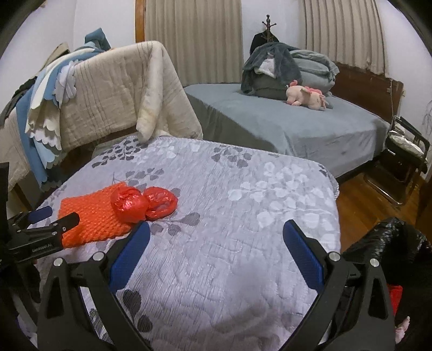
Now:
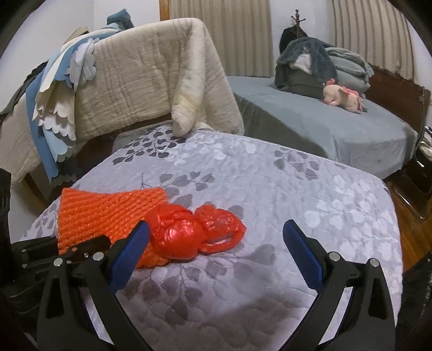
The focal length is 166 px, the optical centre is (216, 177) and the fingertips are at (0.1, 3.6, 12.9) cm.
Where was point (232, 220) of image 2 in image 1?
[166, 194]
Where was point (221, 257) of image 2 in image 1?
[161, 221]
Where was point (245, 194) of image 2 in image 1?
[184, 180]
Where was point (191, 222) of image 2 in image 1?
[139, 196]
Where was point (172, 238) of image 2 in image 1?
[128, 206]
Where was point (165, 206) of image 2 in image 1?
[123, 186]
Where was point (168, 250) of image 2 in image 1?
[125, 216]
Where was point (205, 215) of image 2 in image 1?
[148, 191]
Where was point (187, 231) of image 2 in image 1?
[136, 201]
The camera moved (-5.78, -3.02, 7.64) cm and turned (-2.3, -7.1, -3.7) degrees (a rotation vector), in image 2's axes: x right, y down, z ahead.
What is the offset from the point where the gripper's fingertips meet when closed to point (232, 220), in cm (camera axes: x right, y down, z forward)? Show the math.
In image 1: (166, 194)
Lens distortion: small
With the camera's turn undone = (166, 194) rotated by (2.3, 7.1, 3.7) degrees = (187, 184)
Disparity in x = 187 - 232 = -45 px
Pixels from centre = 187 - 216 = -29 px
Depth = (focal length * move right - pixels from centre * move ahead) / disparity = (166 * (-5.78) - (-29) * 7.64) / (-45) = (-959.48 - (-221.56)) / (-45) = -737.92 / (-45) = 16.4 cm
Right of the camera ≈ 1.5 cm
Down from the camera ≈ 4.5 cm
From the fingertips = (right, down, depth) - fingertips = (1.5, 4.5, 16.4) - (0.1, 3.6, 12.9) = (1.4, 0.9, 3.5) cm
Between the fingers? no
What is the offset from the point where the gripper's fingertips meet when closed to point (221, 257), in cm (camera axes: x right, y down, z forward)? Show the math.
In image 1: (161, 221)
Lens distortion: too large to triangulate
Estimated depth ≈ 14.7 cm
Right of the camera ≈ 0.5 cm
Down from the camera ≈ 7.8 cm
From the fingertips = (right, down, depth) - fingertips = (0.5, 7.8, 14.7) - (0.1, 3.6, 12.9) = (0.4, 4.2, 1.8) cm
Between the fingers? no
